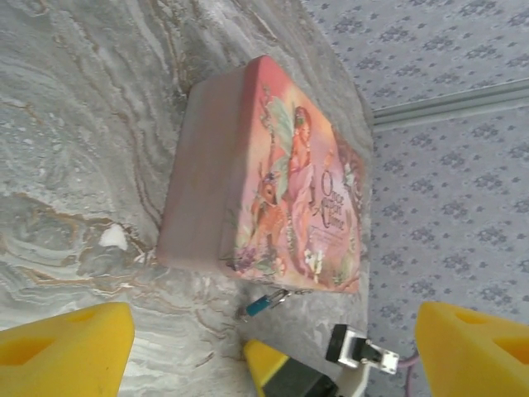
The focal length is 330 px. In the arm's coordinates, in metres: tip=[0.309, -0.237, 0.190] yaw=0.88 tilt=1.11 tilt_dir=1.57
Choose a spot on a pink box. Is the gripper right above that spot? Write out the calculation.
Pink box: at (281, 178)
Where the gripper would land: (22, 284)
Gap right in the picture: about 0.142 m
Gap up in the picture: about 0.079 m
Picture right, in the arm's axes = (cos(yaw), sin(yaw)) = (cos(0.88), sin(0.88)) = (0.637, 0.771)
Picture up, in the arm's axes = (-sin(yaw), cos(yaw)) = (-0.771, 0.637)
Move = gap right * picture right + gap up * picture up = 0.142 * (0.637, 0.771) + 0.079 * (-0.771, 0.637) = (0.030, 0.160) m
Goal = tip + move = (0.309, -0.237) + (0.030, 0.160) = (0.339, -0.077) m
Length of the move = sqrt(0.030^2 + 0.160^2) = 0.163 m
Lined up (within 0.02 m)? 0.163 >= 0.02, so no
